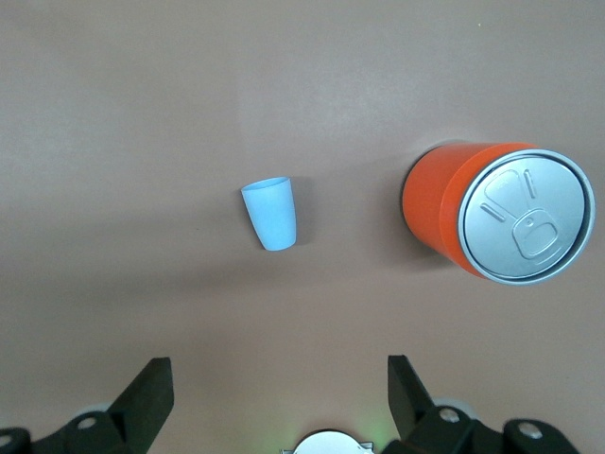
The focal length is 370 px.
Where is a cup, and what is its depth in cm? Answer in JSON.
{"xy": [267, 198], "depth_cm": 55.6}
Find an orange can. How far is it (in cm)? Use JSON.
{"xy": [505, 208], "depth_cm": 43.2}
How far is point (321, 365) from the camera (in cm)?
70.1
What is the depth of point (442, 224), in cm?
47.5
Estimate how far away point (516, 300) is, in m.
0.678
